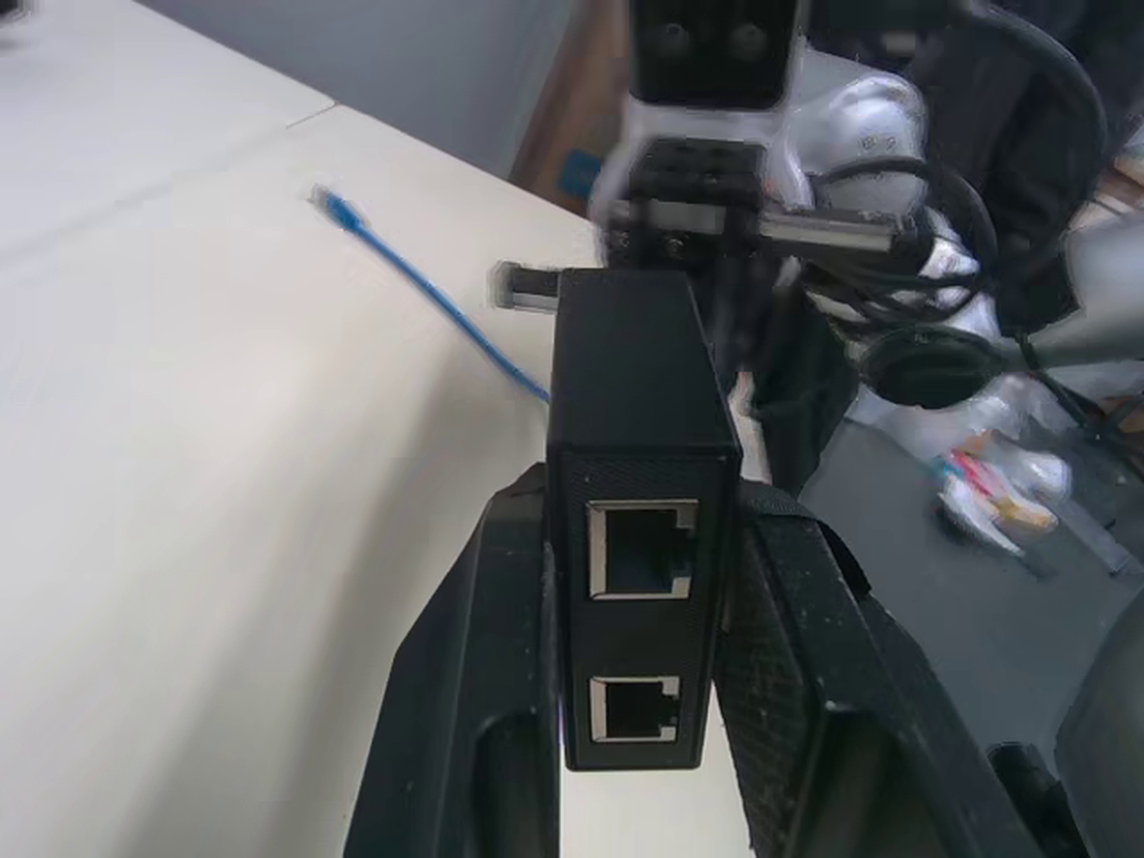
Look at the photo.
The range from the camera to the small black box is 7.4 centimeters.
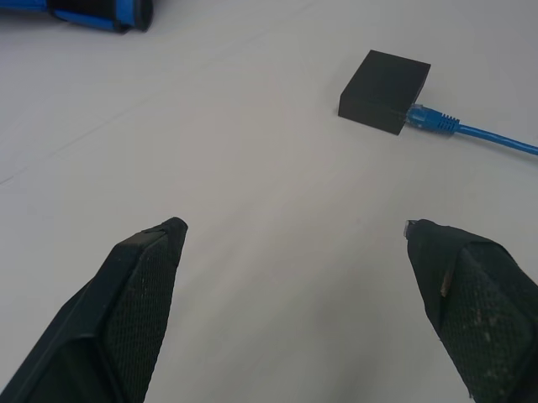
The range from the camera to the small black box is 21.8 centimeters.
